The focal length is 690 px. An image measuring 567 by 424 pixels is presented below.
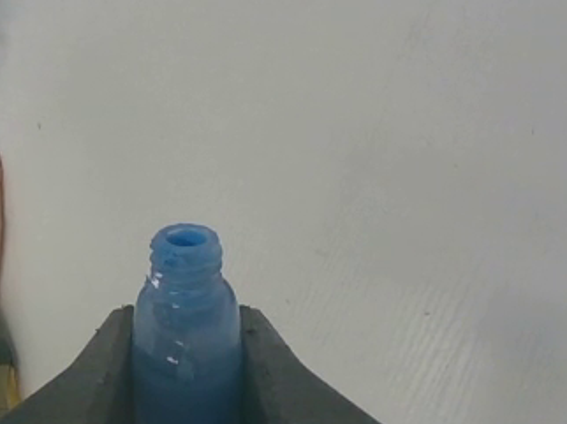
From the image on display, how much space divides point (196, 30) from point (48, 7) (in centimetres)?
17.2

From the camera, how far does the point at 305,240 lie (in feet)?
1.672

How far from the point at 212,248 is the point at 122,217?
1.546 ft

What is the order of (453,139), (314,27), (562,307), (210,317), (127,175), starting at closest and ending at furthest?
(210,317) < (562,307) < (453,139) < (314,27) < (127,175)

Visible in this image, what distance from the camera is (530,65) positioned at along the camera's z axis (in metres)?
0.477

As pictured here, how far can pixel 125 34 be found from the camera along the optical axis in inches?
23.71

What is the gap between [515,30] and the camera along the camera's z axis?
48.5 cm

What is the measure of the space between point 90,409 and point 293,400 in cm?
2.7

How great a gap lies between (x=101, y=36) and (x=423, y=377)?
400 mm

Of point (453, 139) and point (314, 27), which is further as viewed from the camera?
point (314, 27)

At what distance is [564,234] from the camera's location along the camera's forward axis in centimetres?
45.0

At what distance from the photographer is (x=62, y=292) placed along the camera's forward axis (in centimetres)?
57.8

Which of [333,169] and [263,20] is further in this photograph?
[263,20]

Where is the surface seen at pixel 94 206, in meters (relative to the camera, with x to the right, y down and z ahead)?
(-0.164, -0.005, 0.582)

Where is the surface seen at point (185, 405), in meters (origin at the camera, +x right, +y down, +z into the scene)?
(-0.017, 0.033, 0.114)

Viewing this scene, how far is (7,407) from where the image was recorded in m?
0.549

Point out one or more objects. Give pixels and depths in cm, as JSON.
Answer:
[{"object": "open blue polish bottle", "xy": [187, 338], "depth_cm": 11.2}]

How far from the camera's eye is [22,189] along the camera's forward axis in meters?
0.616
